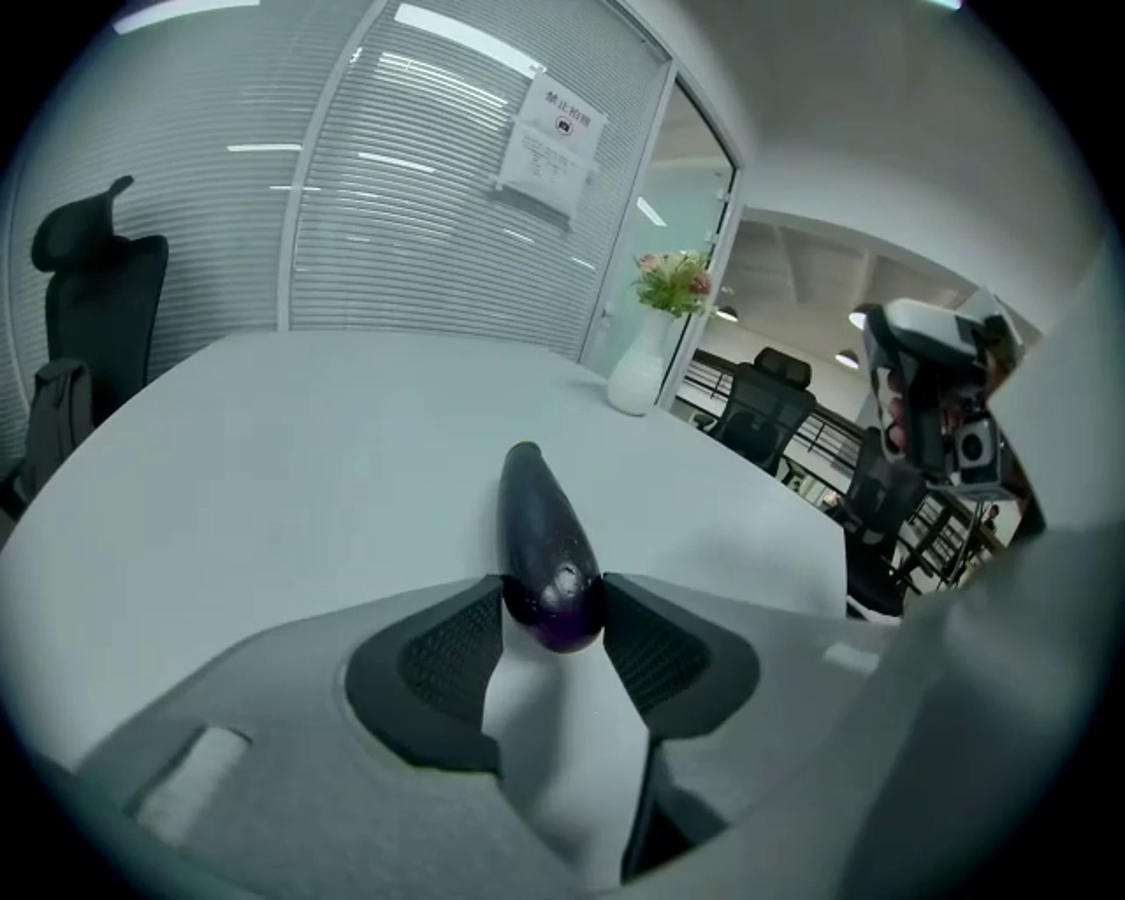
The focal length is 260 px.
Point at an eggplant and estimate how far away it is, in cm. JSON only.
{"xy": [533, 512], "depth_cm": 11.1}
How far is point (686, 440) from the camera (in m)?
0.48
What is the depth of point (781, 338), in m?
4.15
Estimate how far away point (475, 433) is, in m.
0.30
